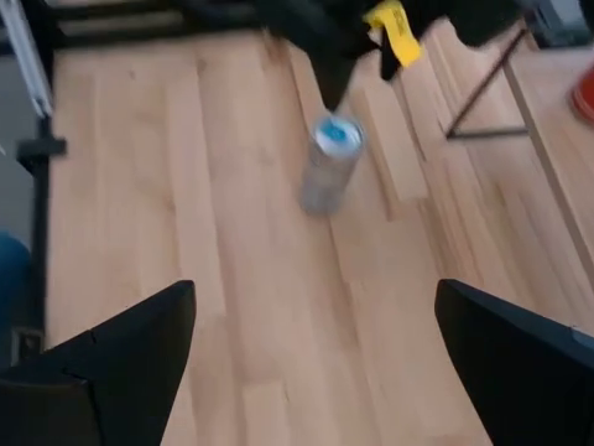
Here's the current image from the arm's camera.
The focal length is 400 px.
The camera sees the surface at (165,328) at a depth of 8.4 cm.
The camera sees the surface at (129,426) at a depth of 7.0 cm.
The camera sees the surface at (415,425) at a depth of 41.3 cm.
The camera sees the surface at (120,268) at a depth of 45.1 cm.
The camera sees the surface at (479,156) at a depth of 54.6 cm.
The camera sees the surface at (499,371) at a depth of 8.2 cm.
